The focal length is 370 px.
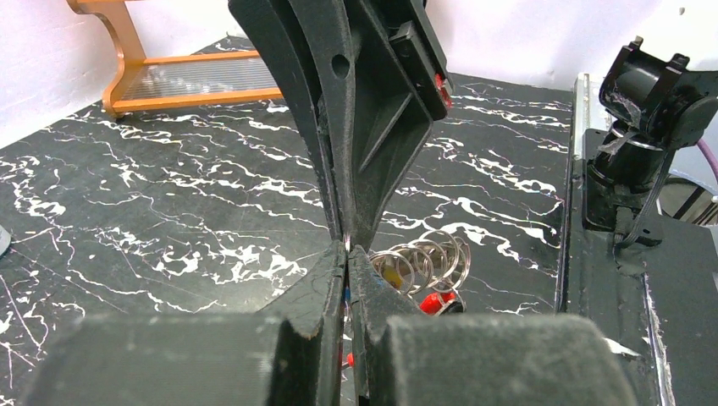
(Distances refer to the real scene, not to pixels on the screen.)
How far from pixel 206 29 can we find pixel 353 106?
0.77 m

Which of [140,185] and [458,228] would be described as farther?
[140,185]

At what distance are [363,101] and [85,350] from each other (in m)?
0.15

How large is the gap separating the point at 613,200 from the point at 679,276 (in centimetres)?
9.5

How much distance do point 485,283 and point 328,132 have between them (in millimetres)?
237

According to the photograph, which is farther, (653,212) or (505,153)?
(505,153)

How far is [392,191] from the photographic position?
0.587 feet

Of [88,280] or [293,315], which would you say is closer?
[293,315]

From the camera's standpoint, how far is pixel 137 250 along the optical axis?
36.0 cm

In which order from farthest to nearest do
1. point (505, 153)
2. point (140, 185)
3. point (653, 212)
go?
point (505, 153) > point (140, 185) > point (653, 212)

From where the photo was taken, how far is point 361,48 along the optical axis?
15.4 cm

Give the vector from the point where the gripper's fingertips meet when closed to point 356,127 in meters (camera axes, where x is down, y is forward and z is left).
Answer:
(-0.052, 0.011, -0.004)

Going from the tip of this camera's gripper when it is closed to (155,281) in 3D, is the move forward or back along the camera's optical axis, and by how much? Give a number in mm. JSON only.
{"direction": "forward", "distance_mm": 184}

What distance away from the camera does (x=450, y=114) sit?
0.54 metres

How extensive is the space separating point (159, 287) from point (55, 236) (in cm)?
14.9

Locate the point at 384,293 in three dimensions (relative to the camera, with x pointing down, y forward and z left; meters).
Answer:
(0.021, 0.090, -0.008)

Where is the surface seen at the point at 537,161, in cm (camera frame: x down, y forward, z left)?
(-5.6, 45.7, -23.2)

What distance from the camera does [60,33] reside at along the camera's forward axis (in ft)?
1.77

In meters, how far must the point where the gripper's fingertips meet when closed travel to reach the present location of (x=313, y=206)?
0.26

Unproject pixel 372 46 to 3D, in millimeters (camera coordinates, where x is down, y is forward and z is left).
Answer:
(-67, 154, -8)

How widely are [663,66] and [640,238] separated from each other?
0.16 m

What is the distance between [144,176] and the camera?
0.45m

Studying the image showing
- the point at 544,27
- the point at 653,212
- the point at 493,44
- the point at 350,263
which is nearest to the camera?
the point at 350,263

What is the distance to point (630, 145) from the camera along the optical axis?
1.225 ft

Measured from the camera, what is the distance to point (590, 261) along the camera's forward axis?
13.60 inches

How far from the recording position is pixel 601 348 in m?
0.03

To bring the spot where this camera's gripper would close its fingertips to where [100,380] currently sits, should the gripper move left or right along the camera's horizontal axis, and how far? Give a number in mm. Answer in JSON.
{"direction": "left", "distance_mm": 18}
